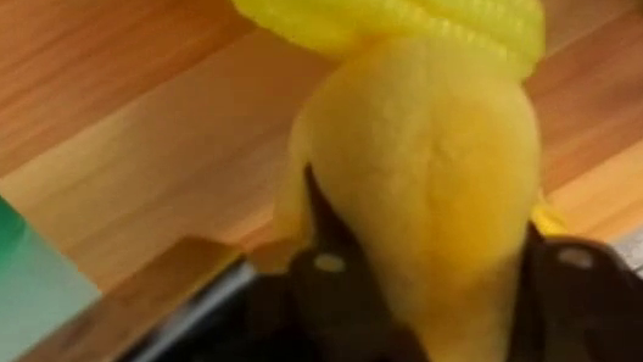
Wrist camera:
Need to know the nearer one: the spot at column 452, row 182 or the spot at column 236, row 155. spot at column 452, row 182
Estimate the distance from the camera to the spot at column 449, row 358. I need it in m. 0.148
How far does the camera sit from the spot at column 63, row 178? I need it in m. 0.201
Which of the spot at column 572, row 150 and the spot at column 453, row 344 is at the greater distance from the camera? spot at column 572, row 150
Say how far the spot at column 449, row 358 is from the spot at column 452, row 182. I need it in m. 0.029
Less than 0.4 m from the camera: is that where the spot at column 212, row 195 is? yes
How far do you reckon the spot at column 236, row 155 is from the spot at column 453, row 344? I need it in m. 0.087
